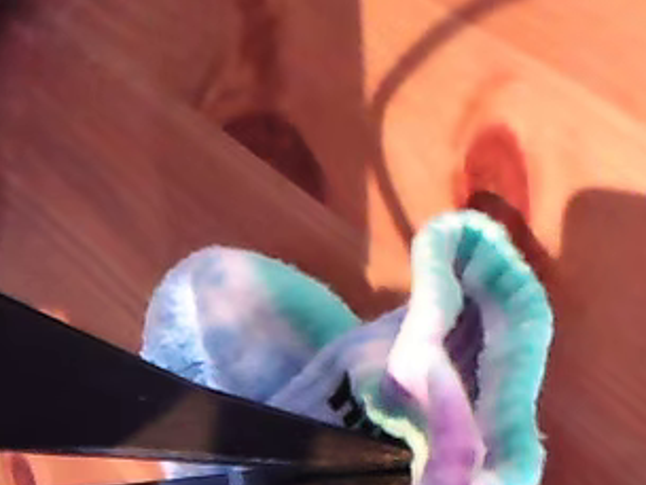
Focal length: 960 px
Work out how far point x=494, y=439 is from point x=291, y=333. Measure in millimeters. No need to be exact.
roughly 69 millimeters
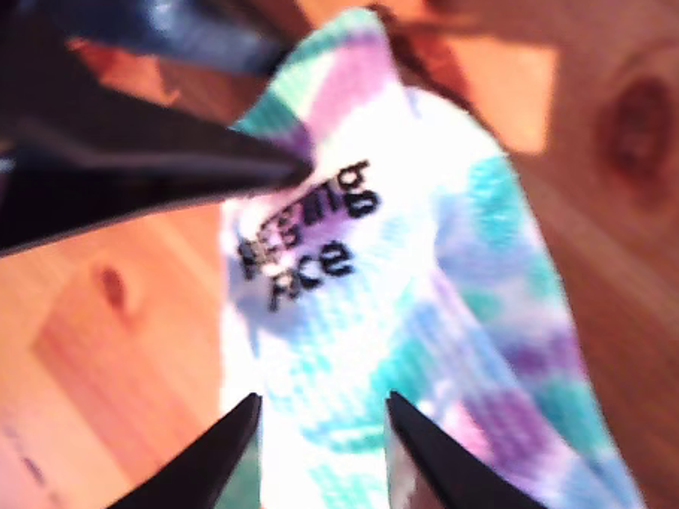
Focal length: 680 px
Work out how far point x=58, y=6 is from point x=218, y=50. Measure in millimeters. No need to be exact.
roughly 42 millimeters
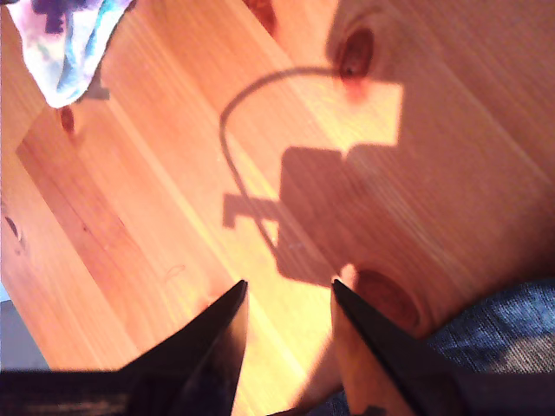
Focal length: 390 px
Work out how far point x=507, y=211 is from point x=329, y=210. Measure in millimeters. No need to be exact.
roughly 74 millimeters
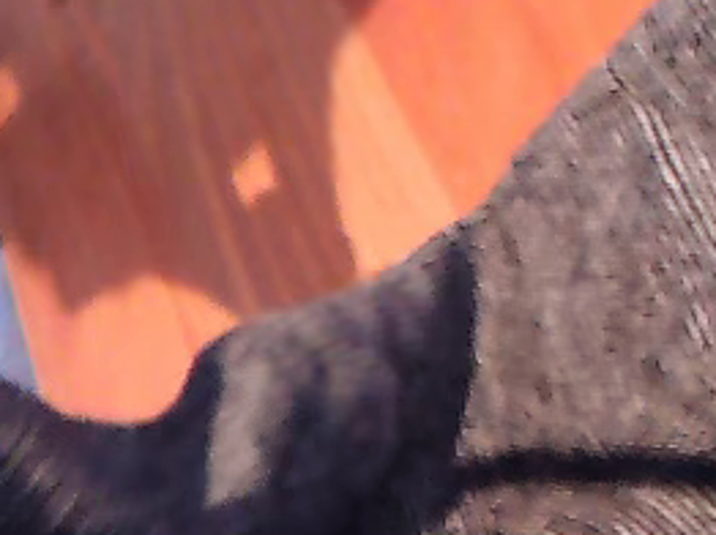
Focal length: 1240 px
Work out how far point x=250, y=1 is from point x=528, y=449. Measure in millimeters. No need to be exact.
roughly 98 millimeters
